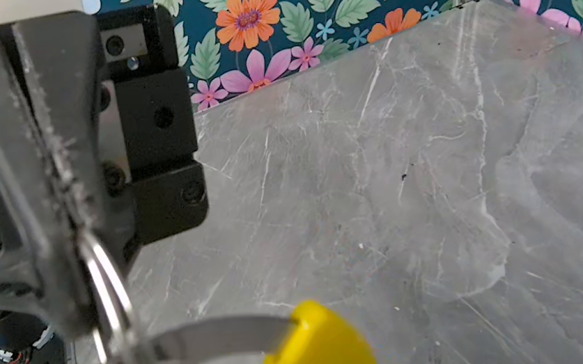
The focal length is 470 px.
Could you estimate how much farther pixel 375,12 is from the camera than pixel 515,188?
11.1 inches behind.
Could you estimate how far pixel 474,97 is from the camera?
It's 25.5 inches away.
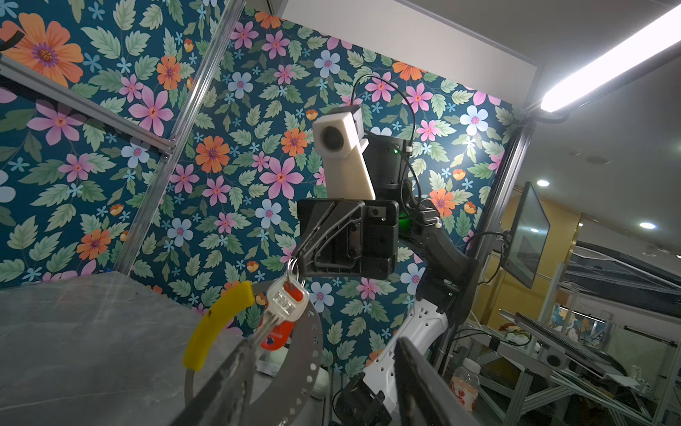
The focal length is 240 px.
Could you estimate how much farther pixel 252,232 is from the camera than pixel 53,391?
16.6 inches behind.
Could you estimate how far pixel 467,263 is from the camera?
It's 17.9 inches away.
